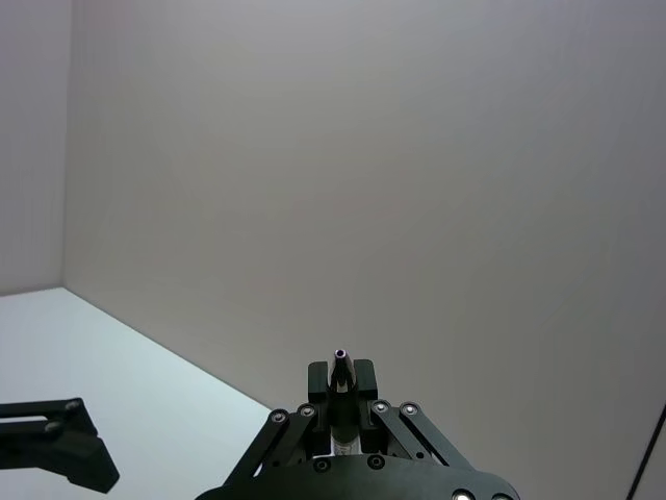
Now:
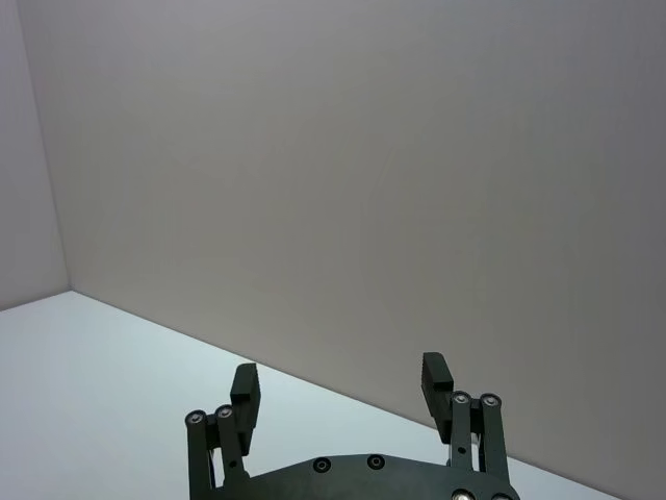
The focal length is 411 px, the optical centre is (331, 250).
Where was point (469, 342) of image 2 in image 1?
[430, 403]
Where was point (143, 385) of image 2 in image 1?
[125, 394]
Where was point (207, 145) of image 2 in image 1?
[226, 185]
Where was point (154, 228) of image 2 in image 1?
[159, 246]
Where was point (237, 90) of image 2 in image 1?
[264, 145]
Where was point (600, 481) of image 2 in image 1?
out of view
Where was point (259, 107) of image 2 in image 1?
[281, 165]
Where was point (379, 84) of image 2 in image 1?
[388, 172]
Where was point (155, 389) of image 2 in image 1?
[137, 399]
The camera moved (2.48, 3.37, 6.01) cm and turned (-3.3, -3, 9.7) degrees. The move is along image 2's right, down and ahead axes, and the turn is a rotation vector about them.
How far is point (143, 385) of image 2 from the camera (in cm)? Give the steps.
Match in image 1: (125, 394)
Lens distortion: small
Without the rotation = (125, 394) rotated by (3.3, 3, -9.7) degrees = (179, 394)
Parallax in x = 179 - 143 = 36 px
Pixels from centre = 179 - 331 = -152 px
Depth = (focal length × move right - pixels from centre × move ahead) / parallax = (411 × 2.48 - (-152) × 6.01) / 36 = (1019.28 - (-913.52)) / 36 = 1932.8 / 36 = 53.7 cm
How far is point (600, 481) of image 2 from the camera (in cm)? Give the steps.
Match in image 1: out of view, so can't triangulate
Estimated depth ≈ 37.3 cm
